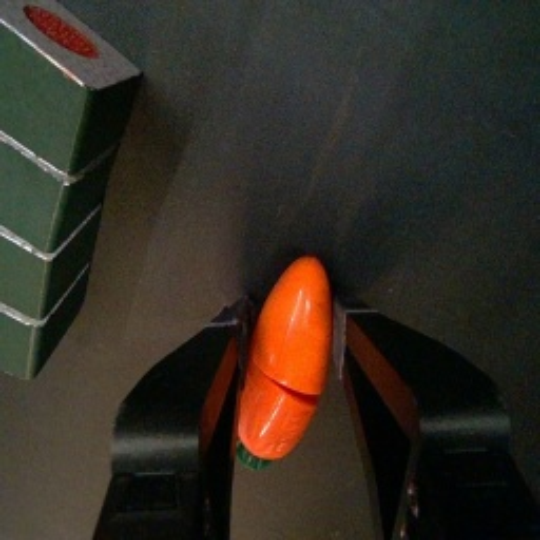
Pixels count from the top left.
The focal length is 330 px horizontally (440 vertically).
depth reading for the table at [401, 150]: 11.6 cm
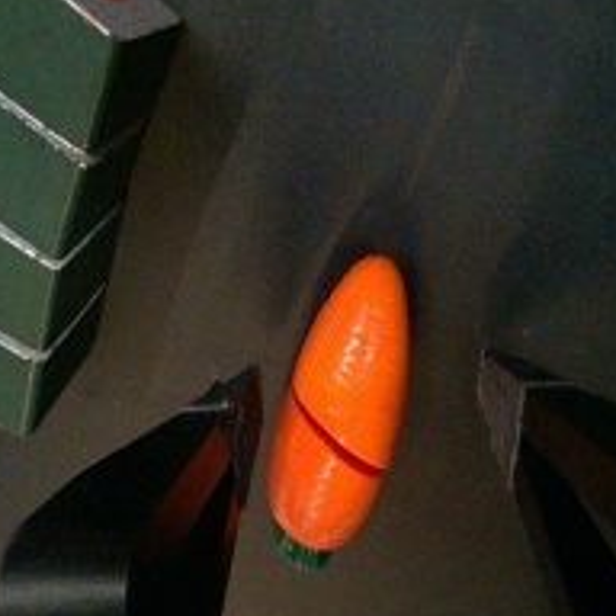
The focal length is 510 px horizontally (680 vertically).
depth reading for the surface at [30, 530]: 7.7 cm
